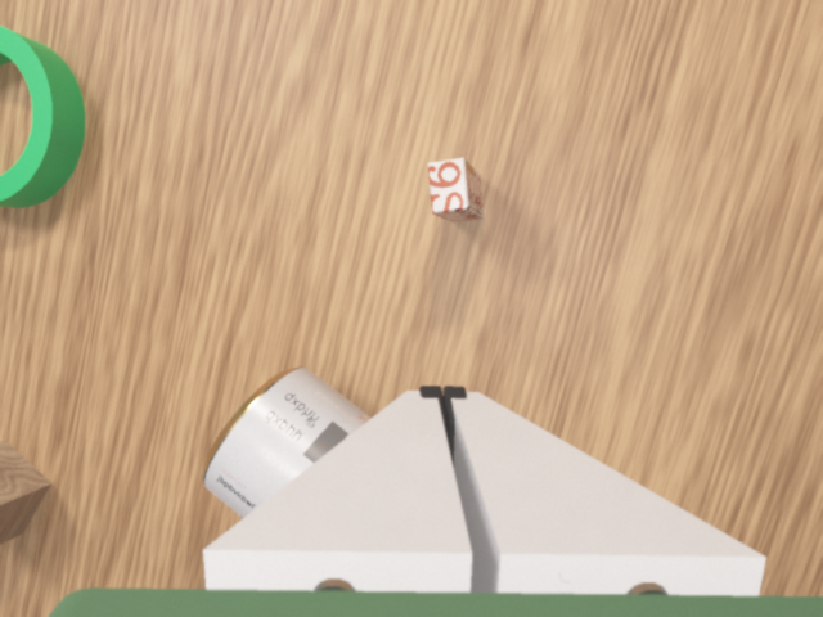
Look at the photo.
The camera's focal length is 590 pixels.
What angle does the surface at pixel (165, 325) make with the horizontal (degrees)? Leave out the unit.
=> 0
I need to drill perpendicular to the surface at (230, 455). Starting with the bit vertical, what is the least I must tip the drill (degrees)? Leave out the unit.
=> 2
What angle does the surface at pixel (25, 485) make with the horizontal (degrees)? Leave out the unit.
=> 90
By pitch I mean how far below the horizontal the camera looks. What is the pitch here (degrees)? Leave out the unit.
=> 75
